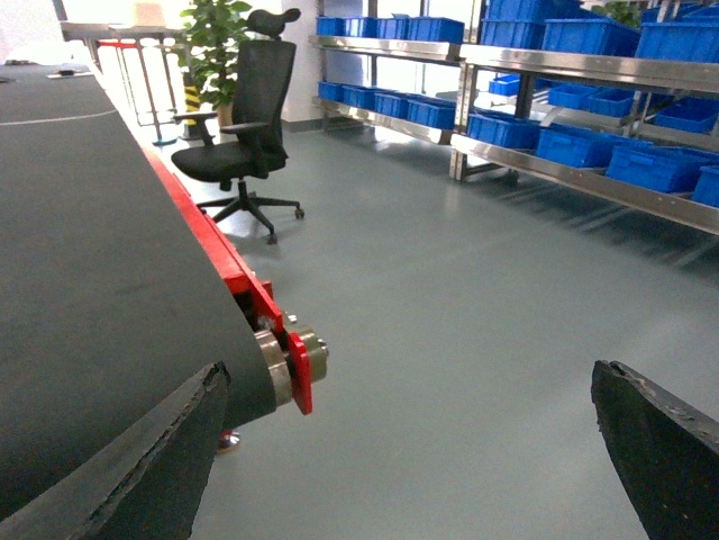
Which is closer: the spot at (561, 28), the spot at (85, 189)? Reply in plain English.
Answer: The nearer one is the spot at (85, 189).
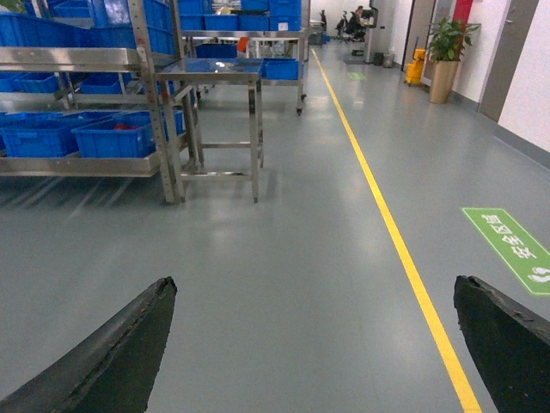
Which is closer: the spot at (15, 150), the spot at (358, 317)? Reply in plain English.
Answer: The nearer one is the spot at (358, 317).
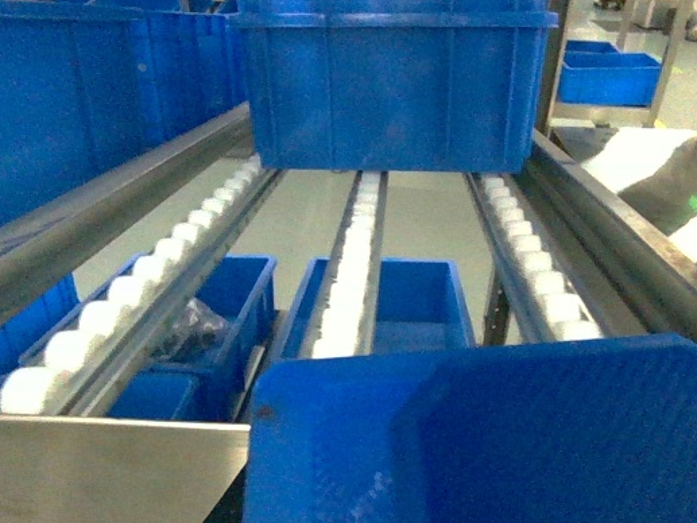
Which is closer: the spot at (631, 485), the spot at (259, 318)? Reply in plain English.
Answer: The nearer one is the spot at (631, 485).
